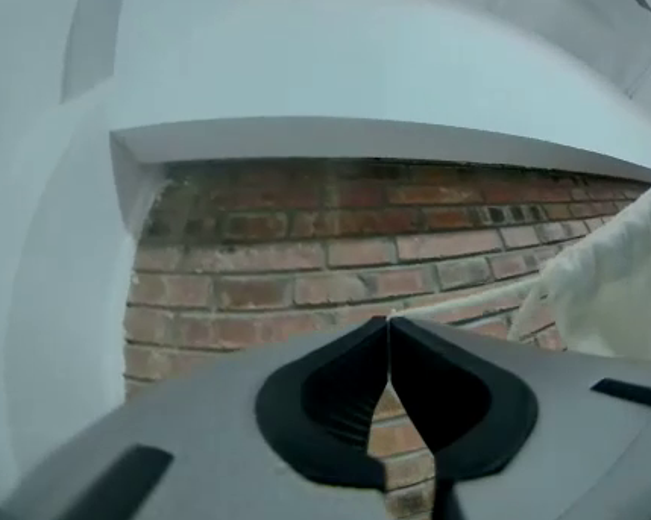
Taking depth into account, the spot at pixel (381,68) and the spot at pixel (468,270) are 18in apart.
In this image, the depth of the spot at pixel (284,316) is roughly 15in.
The spot at pixel (381,68) is at a depth of 14in.
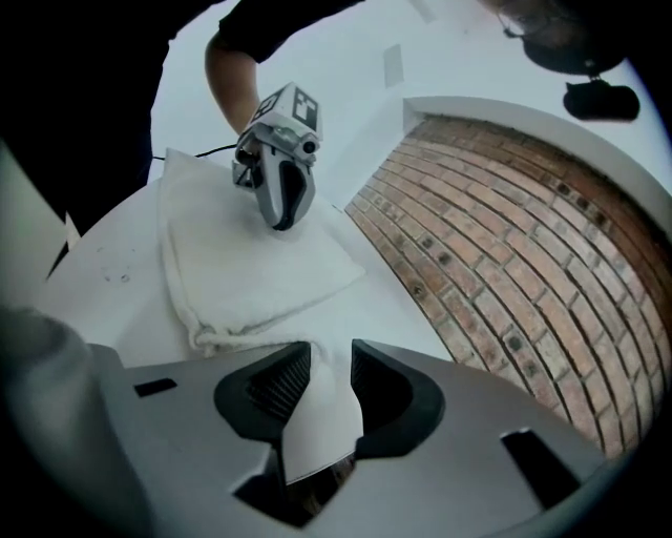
Taking depth into account, the spot at pixel (355,232) and the spot at pixel (384,239) are 5in apart.
In this image, the depth of the spot at pixel (277,200) is roughly 6in.
The spot at pixel (334,293) is at a depth of 8in.
